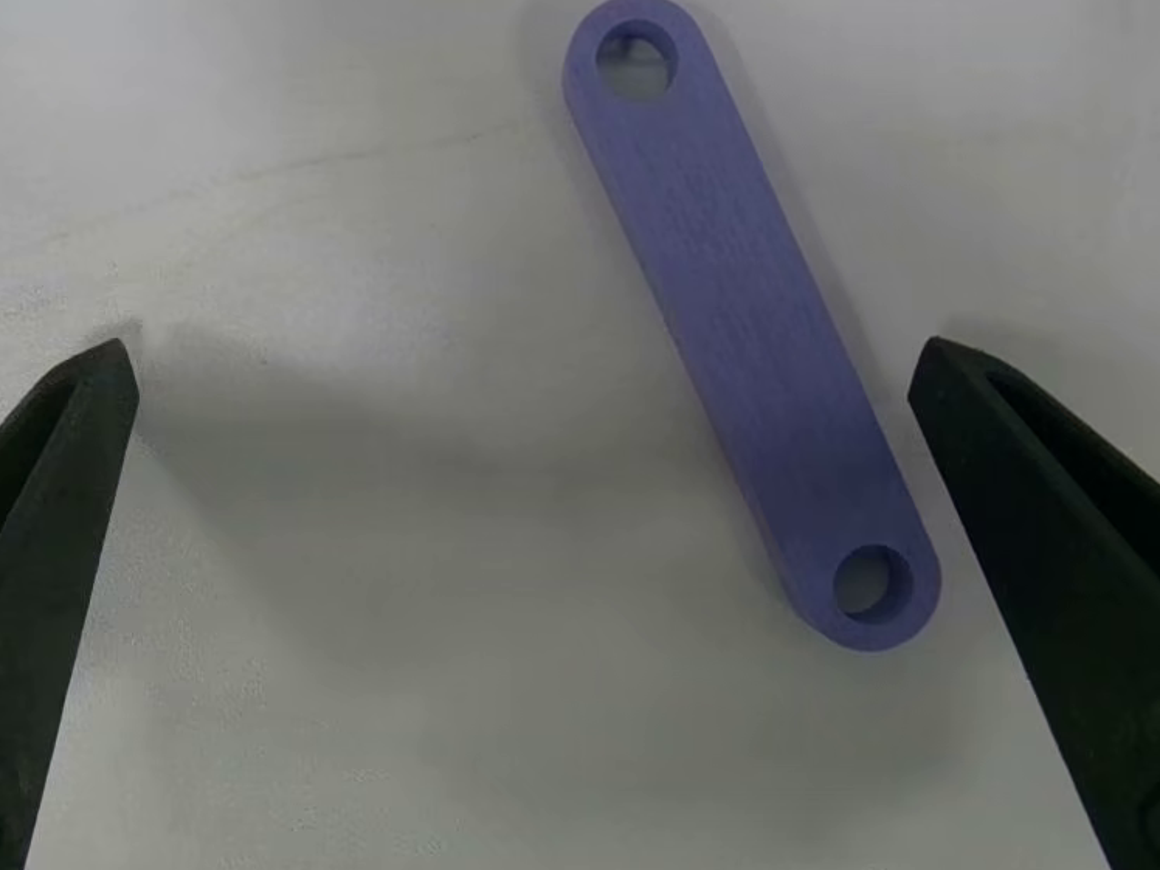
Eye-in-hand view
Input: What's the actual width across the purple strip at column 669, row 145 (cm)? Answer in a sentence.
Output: A gripper closing on the purple strip at column 669, row 145 needs an opening of about 1.9cm.
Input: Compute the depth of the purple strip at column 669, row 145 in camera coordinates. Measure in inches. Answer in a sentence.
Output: From the lens, the purple strip at column 669, row 145 is about 4.9in away.
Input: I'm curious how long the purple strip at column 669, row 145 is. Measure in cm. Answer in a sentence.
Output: The physical length of the purple strip at column 669, row 145 comes to roughly 8.9cm.
